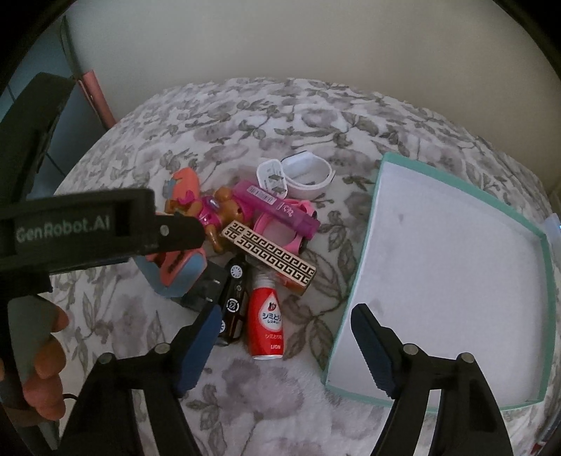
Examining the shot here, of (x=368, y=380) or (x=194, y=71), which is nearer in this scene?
(x=368, y=380)

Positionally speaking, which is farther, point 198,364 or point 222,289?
point 222,289

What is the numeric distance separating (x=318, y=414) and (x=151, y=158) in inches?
16.59

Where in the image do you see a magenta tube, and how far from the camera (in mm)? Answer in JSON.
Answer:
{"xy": [277, 210], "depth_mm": 175}

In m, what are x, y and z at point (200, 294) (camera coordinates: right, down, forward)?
(-0.059, 0.033, 0.141)

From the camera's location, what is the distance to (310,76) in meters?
0.408

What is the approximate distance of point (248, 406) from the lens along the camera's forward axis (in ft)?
0.436

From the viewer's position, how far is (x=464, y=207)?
0.625ft

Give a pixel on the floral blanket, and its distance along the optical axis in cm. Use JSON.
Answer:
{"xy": [245, 393], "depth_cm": 13.9}

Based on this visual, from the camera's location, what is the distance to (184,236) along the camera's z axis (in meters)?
0.106

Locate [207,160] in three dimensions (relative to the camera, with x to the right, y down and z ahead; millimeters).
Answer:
(-110, -124, 275)

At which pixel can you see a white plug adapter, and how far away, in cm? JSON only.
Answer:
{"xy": [272, 177], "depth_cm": 18.7}

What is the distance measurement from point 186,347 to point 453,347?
0.656 feet

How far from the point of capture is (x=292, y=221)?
0.567ft

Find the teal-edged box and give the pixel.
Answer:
[382, 196]

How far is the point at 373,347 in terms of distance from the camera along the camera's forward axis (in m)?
0.077

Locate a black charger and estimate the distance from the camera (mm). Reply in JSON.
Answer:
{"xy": [205, 286], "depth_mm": 144}

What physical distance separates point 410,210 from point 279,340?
0.180m

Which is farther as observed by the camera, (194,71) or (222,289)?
(194,71)

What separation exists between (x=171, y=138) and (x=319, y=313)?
0.369 metres

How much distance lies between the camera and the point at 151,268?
0.402ft

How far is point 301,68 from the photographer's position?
39.8 centimetres

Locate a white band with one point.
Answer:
(309, 174)
